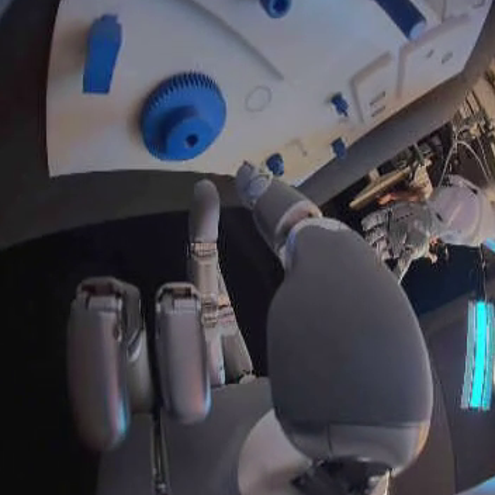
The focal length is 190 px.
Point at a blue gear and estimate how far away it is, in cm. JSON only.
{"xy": [184, 113], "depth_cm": 9.3}
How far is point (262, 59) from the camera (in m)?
0.097
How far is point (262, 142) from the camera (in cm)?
19.0
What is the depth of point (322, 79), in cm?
13.2
